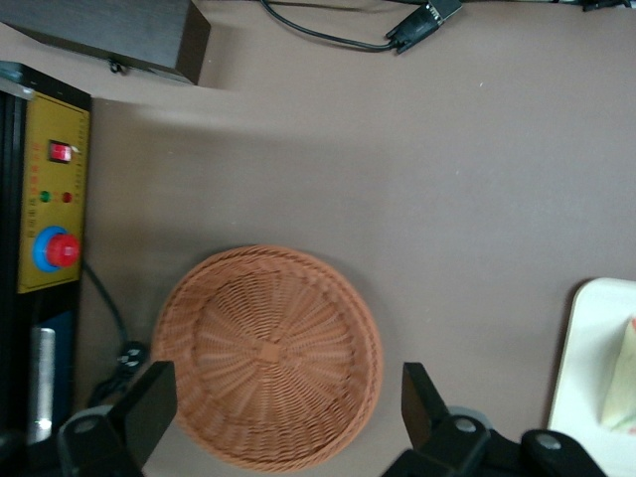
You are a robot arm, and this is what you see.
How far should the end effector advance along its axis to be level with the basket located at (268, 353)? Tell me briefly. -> 13.2 inches ahead.
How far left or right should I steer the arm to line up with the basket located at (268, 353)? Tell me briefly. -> For the basket located at (268, 353): 2.2 inches left.
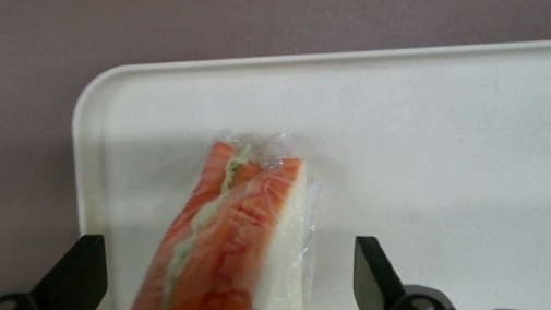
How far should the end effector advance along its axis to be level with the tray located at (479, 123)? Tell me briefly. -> 3.0 inches ahead.
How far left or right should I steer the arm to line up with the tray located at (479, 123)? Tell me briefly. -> For the tray located at (479, 123): 5.2 inches right.
